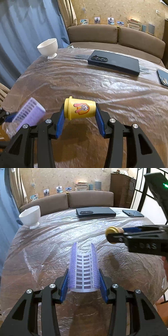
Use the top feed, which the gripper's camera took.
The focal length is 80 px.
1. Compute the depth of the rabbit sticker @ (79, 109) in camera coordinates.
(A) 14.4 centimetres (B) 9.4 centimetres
(B)
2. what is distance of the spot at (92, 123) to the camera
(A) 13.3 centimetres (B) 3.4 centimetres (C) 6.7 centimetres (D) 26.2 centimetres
(A)
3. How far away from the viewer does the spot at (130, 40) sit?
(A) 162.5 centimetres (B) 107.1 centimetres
(B)
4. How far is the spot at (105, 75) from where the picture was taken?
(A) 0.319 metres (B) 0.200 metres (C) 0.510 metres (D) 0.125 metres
(B)
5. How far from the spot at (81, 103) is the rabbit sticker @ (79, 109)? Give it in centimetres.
0.9 centimetres
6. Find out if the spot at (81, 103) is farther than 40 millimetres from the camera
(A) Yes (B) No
(A)
